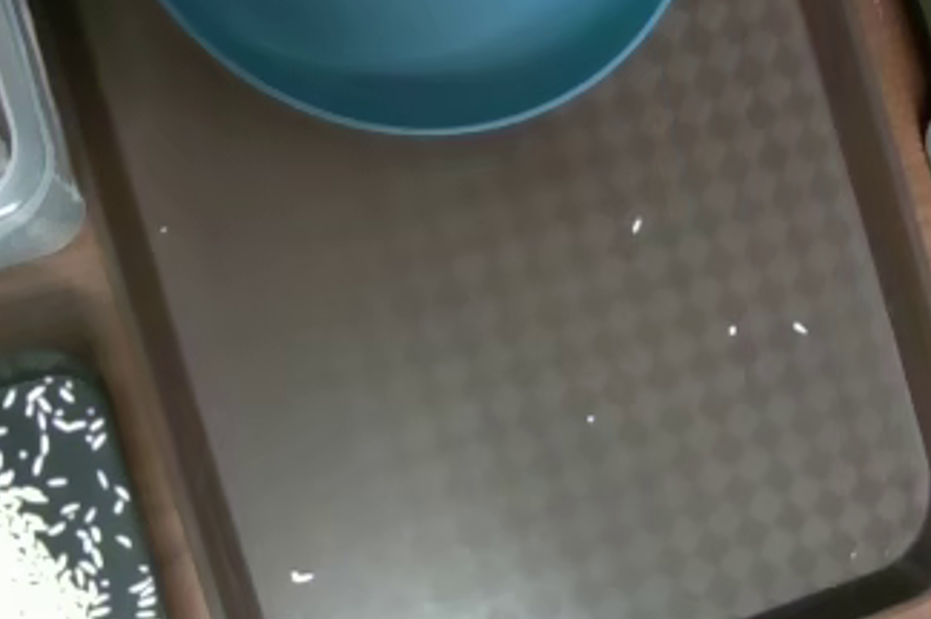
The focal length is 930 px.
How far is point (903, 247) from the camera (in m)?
0.375
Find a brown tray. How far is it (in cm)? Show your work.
Location: (588, 431)
Edges: (148, 335), (888, 143)
Span in the image = sqrt((888 - 148)^2 + (335 - 143)^2) = 765 px
Real span ≈ 29.8 cm
Distance = focal length * real span / span in the image = 930 * 29.8 / 765 = 36.2 cm
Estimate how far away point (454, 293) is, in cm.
35.1
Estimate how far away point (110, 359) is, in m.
0.332
